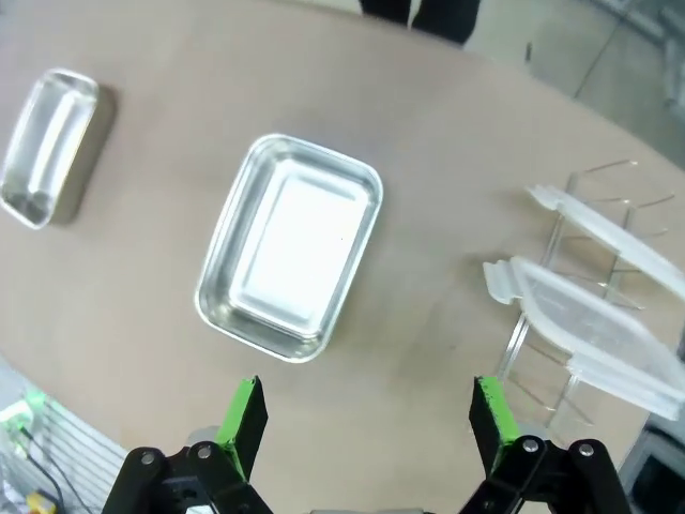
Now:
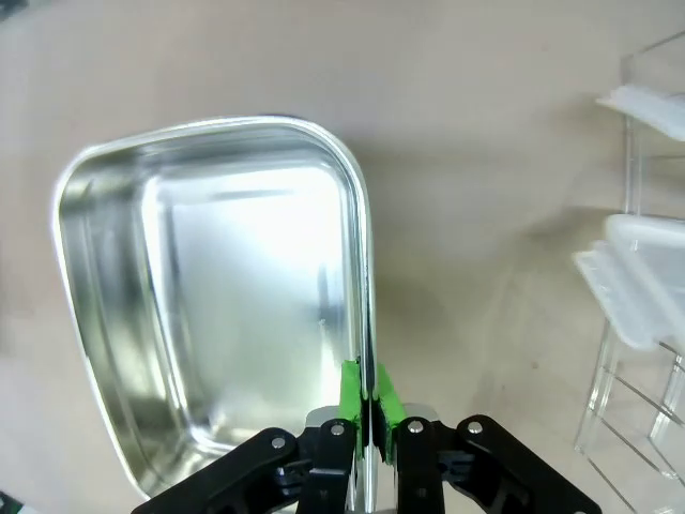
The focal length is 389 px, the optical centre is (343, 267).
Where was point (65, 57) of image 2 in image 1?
[221, 42]
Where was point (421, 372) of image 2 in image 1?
[378, 324]
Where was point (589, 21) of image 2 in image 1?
[555, 145]
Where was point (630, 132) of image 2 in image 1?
[560, 221]
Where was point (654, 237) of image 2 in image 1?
[558, 292]
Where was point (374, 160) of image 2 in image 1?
[393, 186]
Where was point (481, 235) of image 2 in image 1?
[440, 250]
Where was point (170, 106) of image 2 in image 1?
[286, 109]
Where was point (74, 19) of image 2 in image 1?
[236, 19]
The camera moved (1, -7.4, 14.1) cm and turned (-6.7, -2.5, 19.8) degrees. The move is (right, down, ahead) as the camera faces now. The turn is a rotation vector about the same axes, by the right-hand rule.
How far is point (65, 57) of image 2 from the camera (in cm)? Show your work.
Match in image 1: (221, 42)
Lens distortion: too large to triangulate
Depth: about 22.0 cm
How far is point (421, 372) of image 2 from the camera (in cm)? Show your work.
Match in image 1: (378, 324)
Lens distortion: small
With the camera's turn undone = (378, 324) rotated by (6.7, 2.5, -19.8) degrees = (404, 261)
Disparity in y = 261 - 372 = -111 px
Pixels from centre = 261 - 267 = -6 px
Depth = (focal length * move down - pixels from centre * move ahead) / disparity = (389 * (-7.4) - (-6) * 14.1) / (-111) = (-2878.6 - (-84.6)) / (-111) = -2794 / (-111) = 25.2 cm
